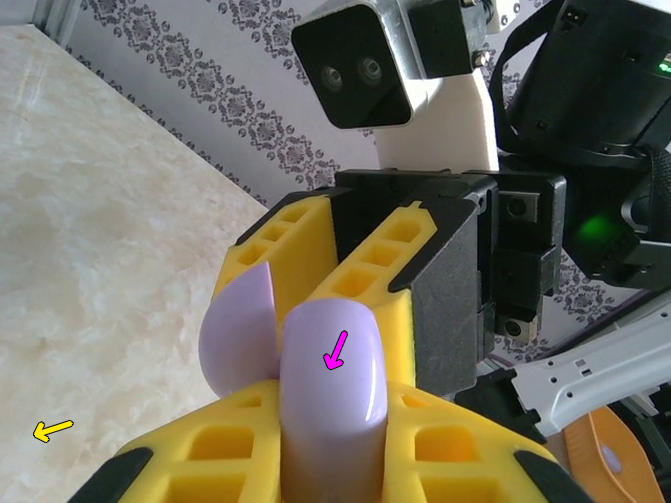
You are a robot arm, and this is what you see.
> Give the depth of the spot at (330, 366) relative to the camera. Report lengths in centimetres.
7.1 cm.
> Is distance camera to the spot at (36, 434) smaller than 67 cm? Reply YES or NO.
YES.
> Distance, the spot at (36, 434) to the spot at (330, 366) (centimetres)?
29.9 cm.
